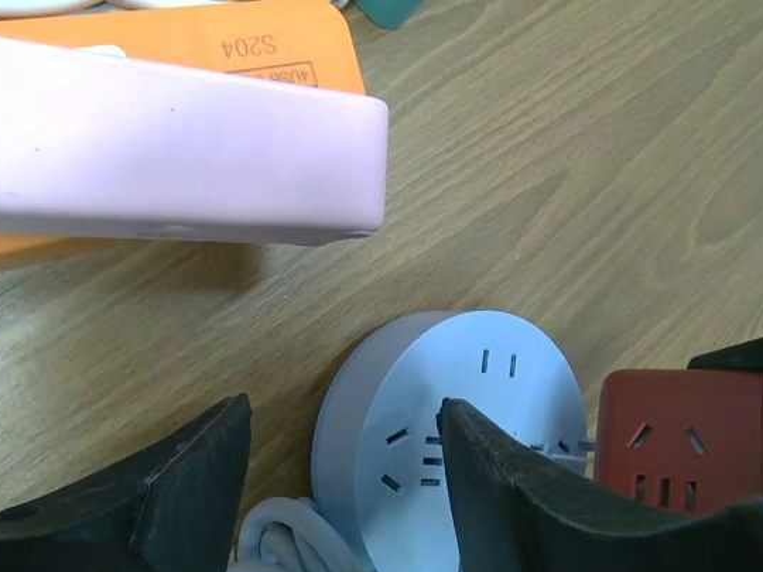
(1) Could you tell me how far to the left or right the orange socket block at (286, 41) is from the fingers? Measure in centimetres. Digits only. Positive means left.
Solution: 1.6
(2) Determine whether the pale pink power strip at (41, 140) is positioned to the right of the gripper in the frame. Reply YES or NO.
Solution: NO.
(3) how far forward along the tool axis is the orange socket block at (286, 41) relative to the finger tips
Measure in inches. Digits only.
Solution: 2.9
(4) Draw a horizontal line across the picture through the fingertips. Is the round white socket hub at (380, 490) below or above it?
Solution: Below.
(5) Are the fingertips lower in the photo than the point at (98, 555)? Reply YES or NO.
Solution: NO.
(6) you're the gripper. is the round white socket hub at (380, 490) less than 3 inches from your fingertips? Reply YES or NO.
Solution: YES.
